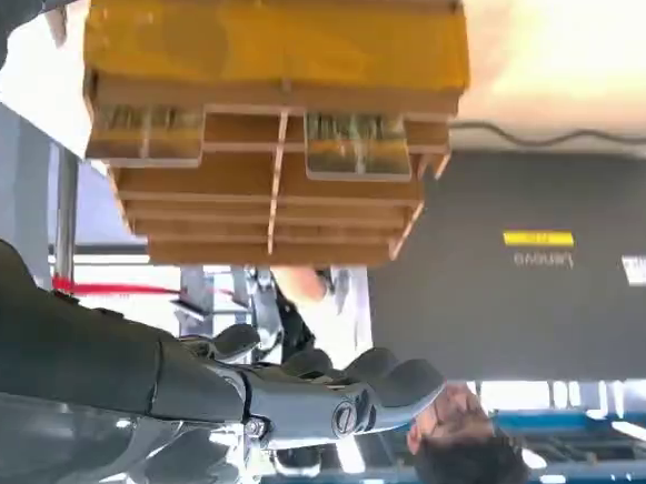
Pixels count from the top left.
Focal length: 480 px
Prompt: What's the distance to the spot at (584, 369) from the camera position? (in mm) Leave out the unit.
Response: 451

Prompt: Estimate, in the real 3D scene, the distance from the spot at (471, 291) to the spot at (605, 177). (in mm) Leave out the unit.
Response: 218

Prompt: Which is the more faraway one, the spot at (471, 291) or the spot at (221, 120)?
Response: spot at (471, 291)

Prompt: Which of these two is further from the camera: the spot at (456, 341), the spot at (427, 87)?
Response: spot at (456, 341)

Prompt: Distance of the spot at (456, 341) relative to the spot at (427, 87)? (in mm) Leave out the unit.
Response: 264

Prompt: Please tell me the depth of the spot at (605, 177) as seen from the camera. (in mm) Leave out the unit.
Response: 536

